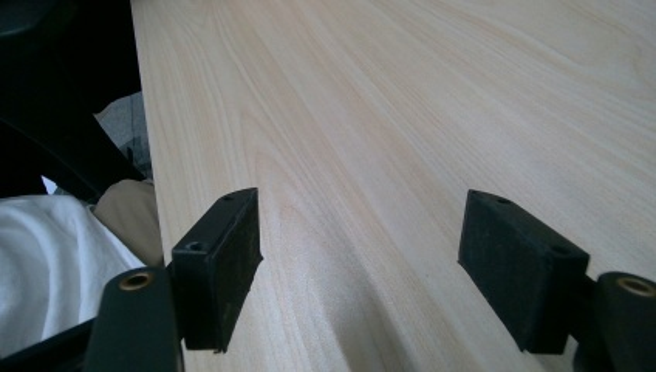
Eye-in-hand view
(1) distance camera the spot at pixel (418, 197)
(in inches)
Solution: 5.9
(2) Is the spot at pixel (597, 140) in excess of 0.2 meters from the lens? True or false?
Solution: false
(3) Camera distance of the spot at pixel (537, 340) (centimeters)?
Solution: 6.7
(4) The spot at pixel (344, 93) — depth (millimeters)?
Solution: 199
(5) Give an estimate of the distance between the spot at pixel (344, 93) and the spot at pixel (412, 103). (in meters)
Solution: 0.041
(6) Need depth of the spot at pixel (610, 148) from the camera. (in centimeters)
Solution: 13.6
